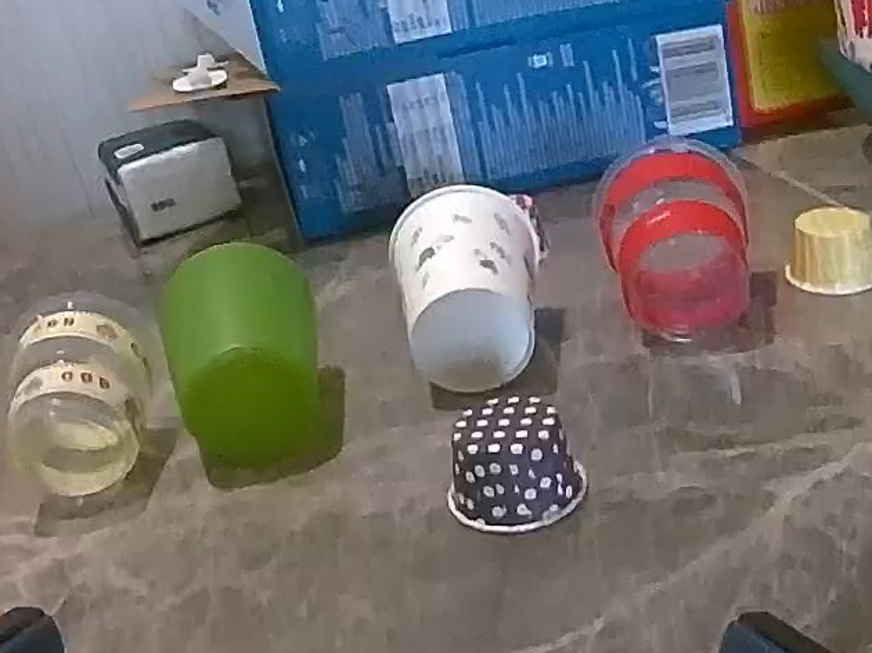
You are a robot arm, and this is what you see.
Prompt: If this photo were printed on clear film and viewed from the front, would the dark dotted cup located at (518,464) be on the right or left of the green cup located at (241,353)?
Response: right

Prompt: Using pixel coordinates with the origin at the top-left corner, does the green cup located at (241,353) have a larger x value than the dark dotted cup located at (518,464)?
Response: no

Prompt: Which of the dark dotted cup located at (518,464) or the green cup located at (241,353) leaves more empty space between itself and the bottom of the image?
Response: the green cup

